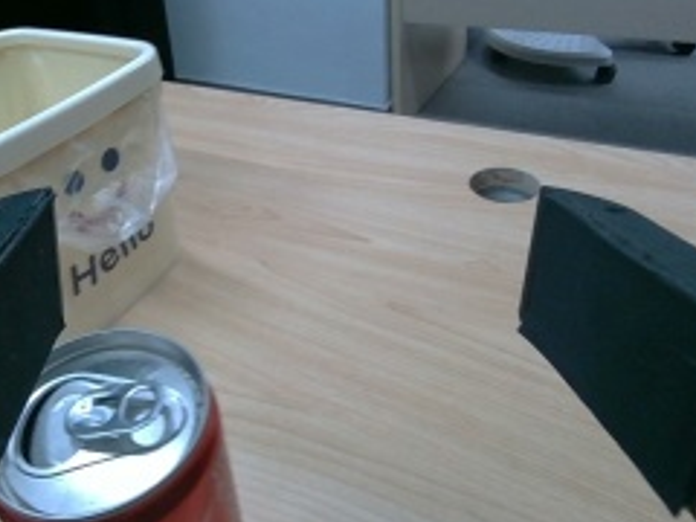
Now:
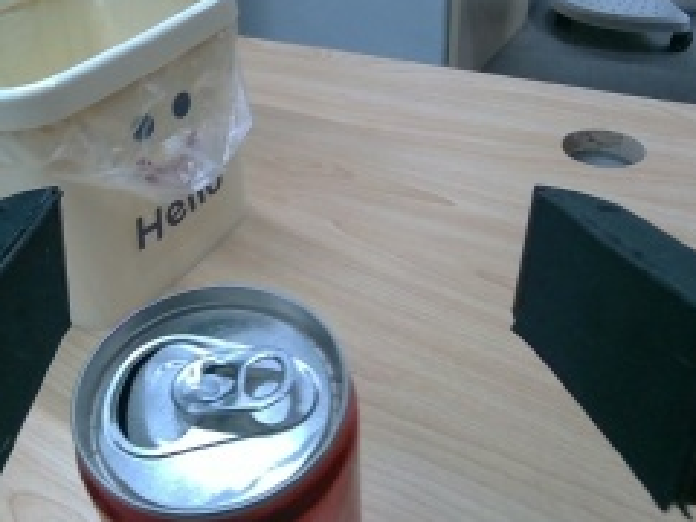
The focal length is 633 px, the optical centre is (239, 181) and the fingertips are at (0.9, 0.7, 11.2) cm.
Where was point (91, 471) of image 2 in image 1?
out of view
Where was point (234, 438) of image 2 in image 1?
[113, 457]
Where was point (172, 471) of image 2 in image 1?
[62, 486]
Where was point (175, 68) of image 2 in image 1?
[102, 127]
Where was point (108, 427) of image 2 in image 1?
[12, 454]
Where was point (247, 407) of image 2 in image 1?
[124, 431]
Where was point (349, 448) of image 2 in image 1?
[208, 459]
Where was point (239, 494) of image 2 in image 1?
[111, 501]
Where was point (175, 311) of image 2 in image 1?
[79, 352]
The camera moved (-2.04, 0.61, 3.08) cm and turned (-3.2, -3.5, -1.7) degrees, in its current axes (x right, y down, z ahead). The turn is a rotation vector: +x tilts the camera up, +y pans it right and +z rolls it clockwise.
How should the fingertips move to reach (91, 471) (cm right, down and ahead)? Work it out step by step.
Match in image 1: out of view, so can't triangulate
Depth ≈ 11.5 cm
Right of the camera = (x - centre x) × depth / focal length = (91 - 239) × 11.5 / 633 = -2.7 cm
Down from the camera = (y - centre y) × depth / focal length = (471 - 181) × 11.5 / 633 = 5.3 cm
Offset = (right, down, depth) - fingertips = (-2.7, 5.3, 11.5) - (0.9, 0.7, 11.2) = (-3.6, 4.6, 0.3) cm
If I closed now, would that point be between the fingertips? no
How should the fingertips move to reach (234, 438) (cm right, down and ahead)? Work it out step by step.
Match in image 1: (113, 457)
Lens distortion: small
Corrected for the turn = (113, 457) rotated by (3.2, 3.5, 1.7) degrees = (148, 410)
Shift in x = 148 - 234 = -86 px
Pixels from centre = 148 - 239 = -91 px
Depth = (focal length × move right - pixels from centre × move ahead) / shift = (633 × (-2.04) - (-91) × 3.08) / (-86) = (-1291.32 - (-280.28)) / (-86) = -1011.04 / (-86) = 11.8 cm
Right of the camera = (x - centre x) × depth / focal length = (234 - 239) × 11.8 / 633 = -0.1 cm
Down from the camera = (y - centre y) × depth / focal length = (438 - 181) × 11.8 / 633 = 4.8 cm
Offset = (right, down, depth) - fingertips = (-0.1, 4.8, 11.8) - (0.9, 0.7, 11.2) = (-1.0, 4.1, 0.6) cm
If I closed now, would that point be between the fingertips? no
